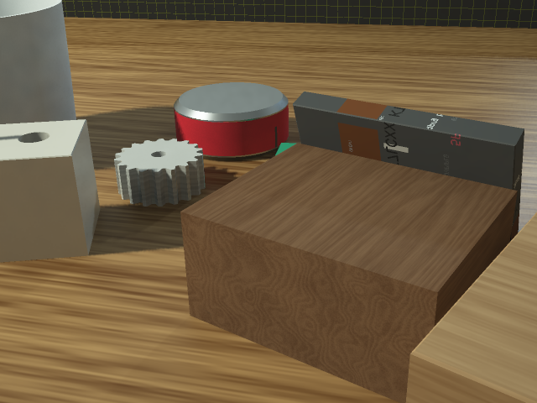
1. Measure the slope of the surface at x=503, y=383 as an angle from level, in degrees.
approx. 1 deg
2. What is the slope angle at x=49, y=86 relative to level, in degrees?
approx. 88 deg
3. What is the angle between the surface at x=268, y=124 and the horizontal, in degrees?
approx. 90 deg
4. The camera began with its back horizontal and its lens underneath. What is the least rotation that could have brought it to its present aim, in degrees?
approx. 64 deg
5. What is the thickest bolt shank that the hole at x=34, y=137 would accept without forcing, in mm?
approx. 16 millimetres
